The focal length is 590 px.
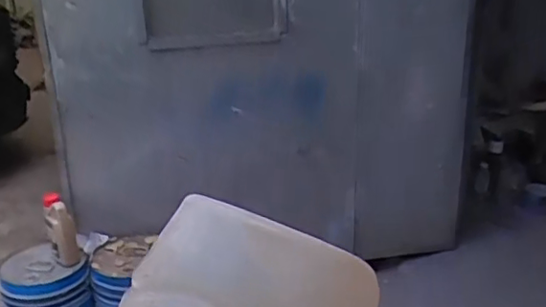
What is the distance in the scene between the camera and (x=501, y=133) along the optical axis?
274.8cm

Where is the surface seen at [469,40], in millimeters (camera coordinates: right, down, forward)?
(761, -437, 2324)

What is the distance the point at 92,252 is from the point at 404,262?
3.808 feet

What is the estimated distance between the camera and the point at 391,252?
226.1 cm

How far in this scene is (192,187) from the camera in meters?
1.999

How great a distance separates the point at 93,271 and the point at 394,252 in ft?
3.654

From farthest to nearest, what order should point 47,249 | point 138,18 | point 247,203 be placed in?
1. point 247,203
2. point 47,249
3. point 138,18

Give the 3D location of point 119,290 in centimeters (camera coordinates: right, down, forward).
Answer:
(-46.1, 41.1, 176.3)

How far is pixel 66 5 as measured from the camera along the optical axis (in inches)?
64.12

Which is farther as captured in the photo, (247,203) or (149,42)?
(247,203)

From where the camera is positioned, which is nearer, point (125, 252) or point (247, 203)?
point (125, 252)

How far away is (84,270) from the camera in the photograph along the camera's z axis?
1773mm

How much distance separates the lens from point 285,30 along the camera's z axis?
175.2 centimetres

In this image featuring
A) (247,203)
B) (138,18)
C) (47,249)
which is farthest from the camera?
(247,203)

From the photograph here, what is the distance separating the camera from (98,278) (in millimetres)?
1782

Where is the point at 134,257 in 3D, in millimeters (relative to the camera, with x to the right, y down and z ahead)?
(-433, 326, 1839)

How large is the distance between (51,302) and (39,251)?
171 millimetres

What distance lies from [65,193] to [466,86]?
5.289ft

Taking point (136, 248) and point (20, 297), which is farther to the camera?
point (136, 248)

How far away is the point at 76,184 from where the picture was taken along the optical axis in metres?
2.075

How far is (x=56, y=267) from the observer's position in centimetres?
175.2

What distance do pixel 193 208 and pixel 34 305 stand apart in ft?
5.788

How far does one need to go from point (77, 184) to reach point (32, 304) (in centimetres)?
49.5
